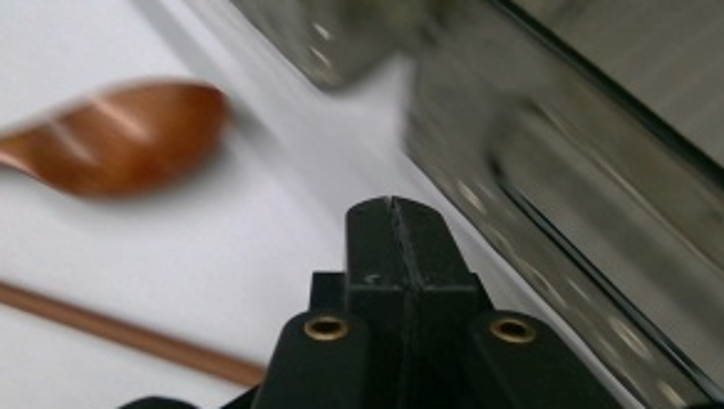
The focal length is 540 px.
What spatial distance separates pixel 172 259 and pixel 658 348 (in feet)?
0.415

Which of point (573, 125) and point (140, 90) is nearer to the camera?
point (573, 125)

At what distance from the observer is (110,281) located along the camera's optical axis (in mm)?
153

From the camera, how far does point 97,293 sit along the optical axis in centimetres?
15.2

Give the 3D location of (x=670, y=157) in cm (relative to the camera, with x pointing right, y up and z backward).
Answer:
(4.8, 0.7, -8.6)

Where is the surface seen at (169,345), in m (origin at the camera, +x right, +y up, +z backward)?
(-0.052, -0.038, -0.143)

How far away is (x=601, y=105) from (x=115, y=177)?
0.423 feet

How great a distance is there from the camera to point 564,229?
0.123m

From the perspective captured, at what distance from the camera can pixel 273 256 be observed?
0.156 metres

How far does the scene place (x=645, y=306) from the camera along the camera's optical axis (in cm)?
11.6

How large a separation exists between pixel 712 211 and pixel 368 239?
54 millimetres

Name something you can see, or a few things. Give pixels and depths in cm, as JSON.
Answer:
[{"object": "brown wooden spoon", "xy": [95, 137], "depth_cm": 15.8}, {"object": "single wooden chopstick", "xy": [33, 301], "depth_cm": 14.9}]

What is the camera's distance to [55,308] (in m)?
0.148

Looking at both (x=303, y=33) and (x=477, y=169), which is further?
(x=303, y=33)

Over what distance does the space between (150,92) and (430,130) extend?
0.282 ft

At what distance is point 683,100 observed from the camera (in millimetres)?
177

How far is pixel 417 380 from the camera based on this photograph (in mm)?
76

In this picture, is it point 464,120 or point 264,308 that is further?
point 264,308
